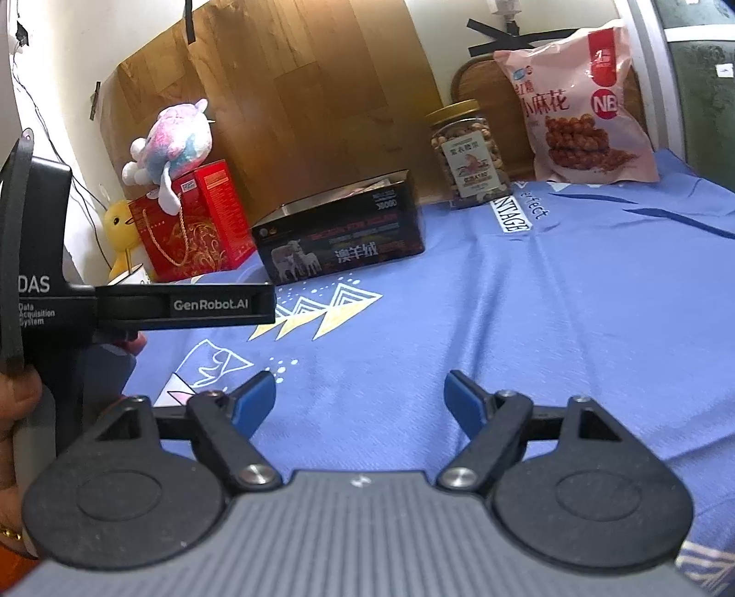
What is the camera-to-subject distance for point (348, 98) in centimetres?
51.9

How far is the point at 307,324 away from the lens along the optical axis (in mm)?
327

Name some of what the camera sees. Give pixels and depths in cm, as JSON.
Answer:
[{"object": "jar", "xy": [468, 151], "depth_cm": 44.4}, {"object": "pink bag", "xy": [583, 101], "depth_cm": 32.7}]

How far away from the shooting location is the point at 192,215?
0.553 metres

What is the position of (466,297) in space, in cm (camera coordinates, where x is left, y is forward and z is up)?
(-8.9, 27.0, -0.2)

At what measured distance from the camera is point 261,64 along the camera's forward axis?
1.648 feet

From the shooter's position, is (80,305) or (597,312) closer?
(80,305)

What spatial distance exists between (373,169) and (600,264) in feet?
1.444

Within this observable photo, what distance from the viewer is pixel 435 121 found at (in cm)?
45.5

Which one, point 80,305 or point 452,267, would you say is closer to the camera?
point 80,305

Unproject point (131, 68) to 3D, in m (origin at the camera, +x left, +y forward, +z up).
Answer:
(0.509, 0.513, 0.511)

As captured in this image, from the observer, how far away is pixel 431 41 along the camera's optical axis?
451mm

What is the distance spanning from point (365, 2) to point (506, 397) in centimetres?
61.5

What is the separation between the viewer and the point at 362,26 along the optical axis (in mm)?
442

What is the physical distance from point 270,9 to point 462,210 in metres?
0.497

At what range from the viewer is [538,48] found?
356mm

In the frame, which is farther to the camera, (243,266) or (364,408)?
(243,266)
